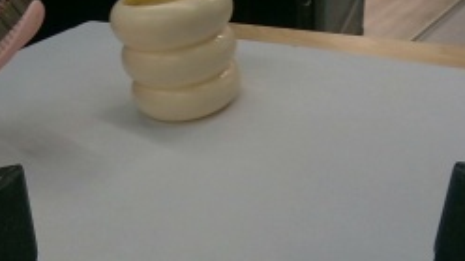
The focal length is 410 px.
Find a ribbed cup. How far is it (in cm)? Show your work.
Pixel: (179, 49)
Endpoints: (121, 56), (235, 44)
Size in the image = sqrt((235 - 121)**2 + (56 - 44)**2) = 115 px
True size ~ 9.6 cm
Distance from the camera = focal length * true size / size in the image = 410 * 9.6 / 115 = 34.2 cm
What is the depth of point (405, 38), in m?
2.126
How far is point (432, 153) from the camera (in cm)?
27.2
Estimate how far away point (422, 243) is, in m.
0.216
